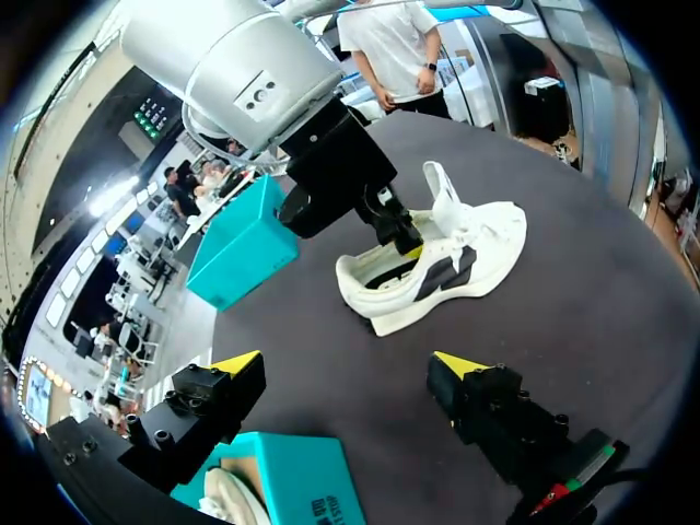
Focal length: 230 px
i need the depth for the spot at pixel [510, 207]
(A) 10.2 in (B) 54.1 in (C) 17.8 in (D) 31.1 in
A
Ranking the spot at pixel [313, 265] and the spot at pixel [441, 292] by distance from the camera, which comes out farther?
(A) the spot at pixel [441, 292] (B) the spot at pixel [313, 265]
B
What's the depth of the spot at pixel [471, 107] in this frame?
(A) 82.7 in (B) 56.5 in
B
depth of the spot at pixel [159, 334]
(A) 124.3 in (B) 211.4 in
A
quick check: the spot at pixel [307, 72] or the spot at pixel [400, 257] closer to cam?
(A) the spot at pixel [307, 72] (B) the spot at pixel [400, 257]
A
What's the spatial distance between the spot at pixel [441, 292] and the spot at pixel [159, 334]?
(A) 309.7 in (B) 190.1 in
B
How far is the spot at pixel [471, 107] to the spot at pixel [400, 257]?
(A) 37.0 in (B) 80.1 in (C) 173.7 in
B
